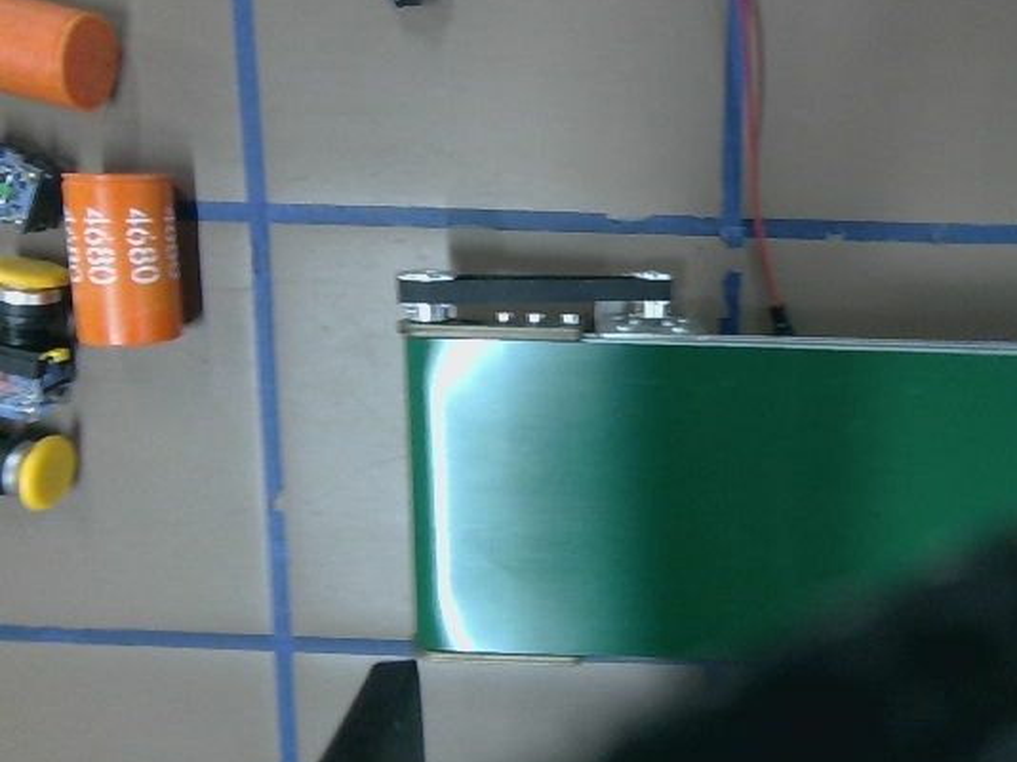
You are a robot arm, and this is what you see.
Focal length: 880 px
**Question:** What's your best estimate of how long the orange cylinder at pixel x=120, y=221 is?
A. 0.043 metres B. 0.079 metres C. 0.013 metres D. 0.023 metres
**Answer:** B.

